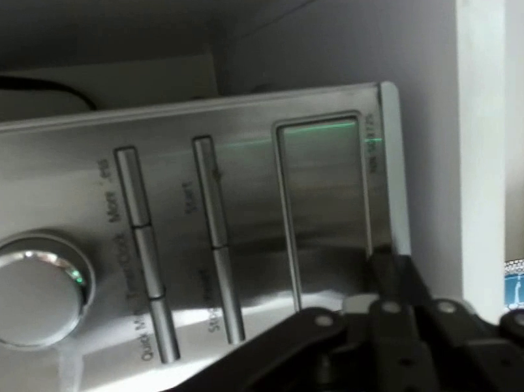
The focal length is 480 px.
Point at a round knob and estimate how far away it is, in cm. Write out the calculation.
Location: (33, 279)
Edge pixels: (5, 343), (58, 237)
Size in the image = √((58 - 5)² + (343 - 237)²) = 119 px
Actual size ≈ 2.9 cm
Depth = focal length × actual size / size in the image = 480 × 2.9 / 119 = 11.7 cm
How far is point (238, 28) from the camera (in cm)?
34.5
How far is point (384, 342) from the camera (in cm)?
10.2
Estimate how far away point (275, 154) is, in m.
0.147
